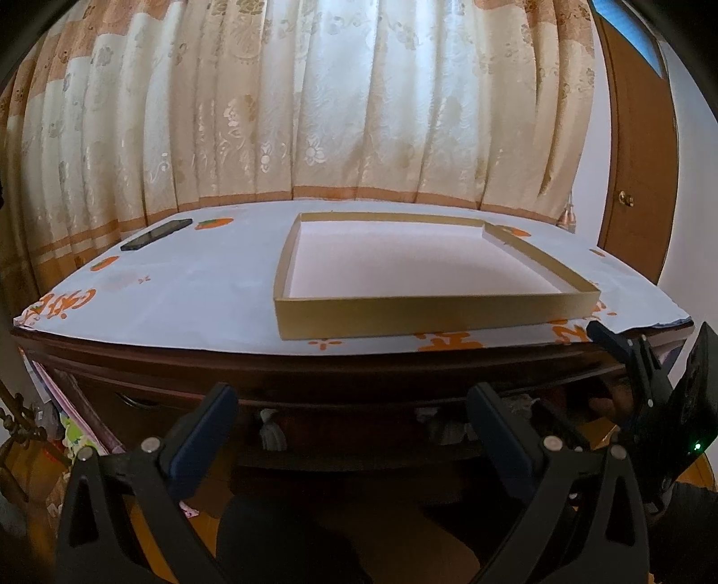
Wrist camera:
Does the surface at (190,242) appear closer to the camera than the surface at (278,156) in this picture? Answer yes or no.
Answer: yes
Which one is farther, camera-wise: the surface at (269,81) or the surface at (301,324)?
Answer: the surface at (269,81)
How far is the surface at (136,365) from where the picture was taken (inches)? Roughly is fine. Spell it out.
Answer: six inches
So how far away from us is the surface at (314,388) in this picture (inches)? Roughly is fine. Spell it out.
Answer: six inches
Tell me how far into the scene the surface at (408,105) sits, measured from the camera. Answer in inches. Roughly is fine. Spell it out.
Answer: twenty inches
